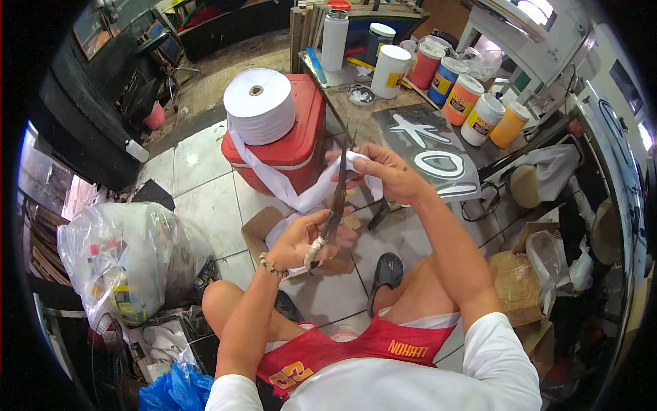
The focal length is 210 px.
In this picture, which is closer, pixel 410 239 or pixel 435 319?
pixel 435 319

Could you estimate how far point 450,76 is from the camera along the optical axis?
1.687ft

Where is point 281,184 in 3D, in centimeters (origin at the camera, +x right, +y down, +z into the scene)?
(-19.0, -7.0, 65.5)

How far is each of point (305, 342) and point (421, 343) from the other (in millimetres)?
274

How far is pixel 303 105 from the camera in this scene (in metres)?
0.673

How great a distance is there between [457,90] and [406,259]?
68.5 cm

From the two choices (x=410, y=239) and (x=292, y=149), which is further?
(x=410, y=239)

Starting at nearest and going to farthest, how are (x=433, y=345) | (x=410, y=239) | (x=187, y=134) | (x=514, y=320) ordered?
(x=433, y=345)
(x=514, y=320)
(x=410, y=239)
(x=187, y=134)

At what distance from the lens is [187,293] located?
64.2cm

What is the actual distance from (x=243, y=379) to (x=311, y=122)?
0.699 m

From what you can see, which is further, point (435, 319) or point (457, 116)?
point (457, 116)

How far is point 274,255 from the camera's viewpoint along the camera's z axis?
328 mm

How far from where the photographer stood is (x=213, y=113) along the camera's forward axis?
106.6 cm

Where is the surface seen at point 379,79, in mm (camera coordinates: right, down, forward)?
(125, -399, 571)

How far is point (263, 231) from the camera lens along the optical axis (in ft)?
1.997

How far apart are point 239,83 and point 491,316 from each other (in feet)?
2.668

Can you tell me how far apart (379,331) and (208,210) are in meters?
0.875

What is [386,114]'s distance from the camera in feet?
1.987

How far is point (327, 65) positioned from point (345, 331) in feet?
3.187

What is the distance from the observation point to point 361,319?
750 millimetres

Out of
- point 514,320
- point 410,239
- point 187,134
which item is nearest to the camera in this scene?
point 514,320

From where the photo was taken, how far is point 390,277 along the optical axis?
0.754 m

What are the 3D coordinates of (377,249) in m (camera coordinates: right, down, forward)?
(0.153, 0.177, 0.852)
